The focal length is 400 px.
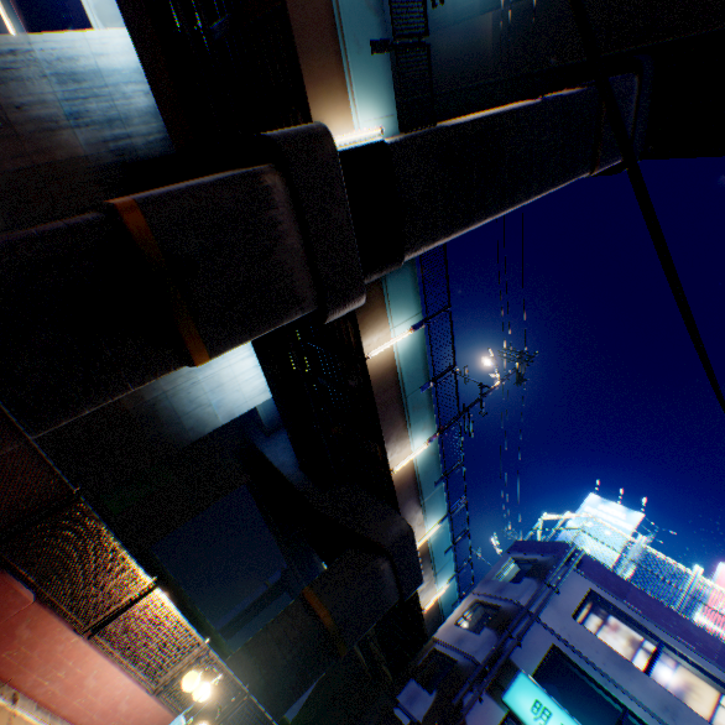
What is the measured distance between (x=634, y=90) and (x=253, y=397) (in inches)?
846

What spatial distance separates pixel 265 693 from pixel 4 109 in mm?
19811

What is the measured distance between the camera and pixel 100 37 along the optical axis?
1285 centimetres

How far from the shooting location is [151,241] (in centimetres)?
703

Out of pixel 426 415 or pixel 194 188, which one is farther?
pixel 426 415

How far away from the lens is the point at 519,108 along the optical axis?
12.1m

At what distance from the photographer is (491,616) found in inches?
720

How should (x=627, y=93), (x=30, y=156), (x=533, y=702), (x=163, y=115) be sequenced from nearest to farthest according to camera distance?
(x=163, y=115), (x=30, y=156), (x=533, y=702), (x=627, y=93)

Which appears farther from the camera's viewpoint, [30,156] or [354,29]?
[30,156]

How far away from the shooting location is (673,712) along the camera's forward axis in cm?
1316

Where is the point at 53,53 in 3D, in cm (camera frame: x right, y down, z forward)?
(-937, -937, 1233)

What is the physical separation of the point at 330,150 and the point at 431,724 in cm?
1883

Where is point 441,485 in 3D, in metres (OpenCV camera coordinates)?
(3.48, 5.43, 17.30)

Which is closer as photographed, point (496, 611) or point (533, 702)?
point (533, 702)

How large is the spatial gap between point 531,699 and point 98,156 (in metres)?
24.4

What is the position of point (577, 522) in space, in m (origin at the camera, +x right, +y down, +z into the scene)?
(11.66, 8.71, 21.11)

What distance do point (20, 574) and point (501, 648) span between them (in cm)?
1668

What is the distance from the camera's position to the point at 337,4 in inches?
331

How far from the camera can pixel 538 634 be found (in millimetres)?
15844

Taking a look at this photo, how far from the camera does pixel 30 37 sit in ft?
39.2

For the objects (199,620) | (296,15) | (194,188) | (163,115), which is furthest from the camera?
(199,620)

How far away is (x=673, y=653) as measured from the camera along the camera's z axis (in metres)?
14.8

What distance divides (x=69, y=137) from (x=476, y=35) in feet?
61.2
